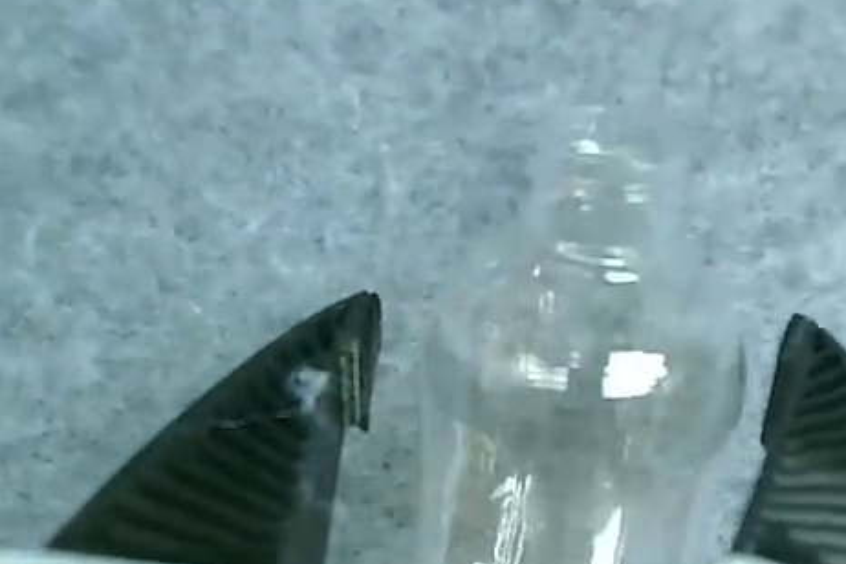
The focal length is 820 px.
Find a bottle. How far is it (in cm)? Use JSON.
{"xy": [577, 312], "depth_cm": 12.0}
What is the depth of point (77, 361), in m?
0.136
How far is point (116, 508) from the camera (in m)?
0.082
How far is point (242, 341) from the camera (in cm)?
13.3
